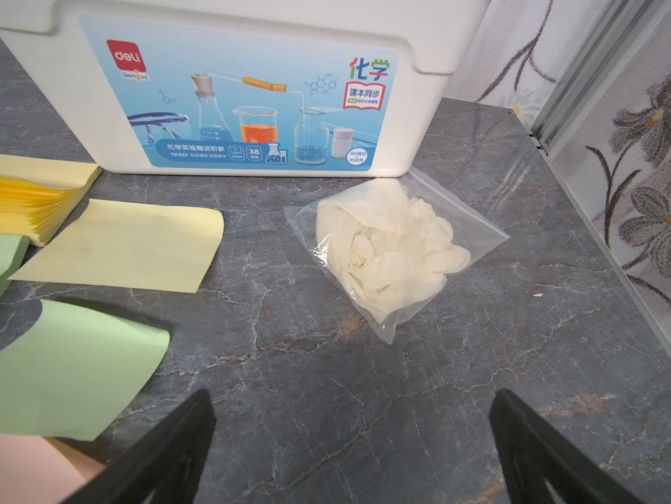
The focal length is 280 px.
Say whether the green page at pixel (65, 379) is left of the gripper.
Yes
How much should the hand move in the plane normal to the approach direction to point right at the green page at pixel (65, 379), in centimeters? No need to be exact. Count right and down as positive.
(-15, 4)
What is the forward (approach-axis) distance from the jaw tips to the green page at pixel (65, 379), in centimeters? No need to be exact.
4
